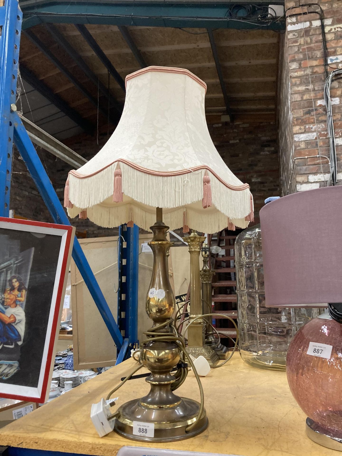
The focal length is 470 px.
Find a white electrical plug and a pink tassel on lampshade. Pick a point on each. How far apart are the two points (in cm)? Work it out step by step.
White electrical plug: at (102, 416), depth ~ 84.3 cm
Pink tassel on lampshade: at (206, 191), depth ~ 84.7 cm
Offset in the image plane ~ 44.8 cm
Depth offset = 84.7 - 84.3 = 0.4 cm
Total distance = sqrt(offset in the image plane**2 + depth offset**2) = sqrt(44.8**2 + 0.4**2) = 44.8 cm
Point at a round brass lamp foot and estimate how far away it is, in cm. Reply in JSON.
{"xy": [161, 420], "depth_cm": 85.8}
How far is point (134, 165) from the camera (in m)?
0.849
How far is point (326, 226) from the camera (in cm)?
73.5
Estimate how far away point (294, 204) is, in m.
0.777
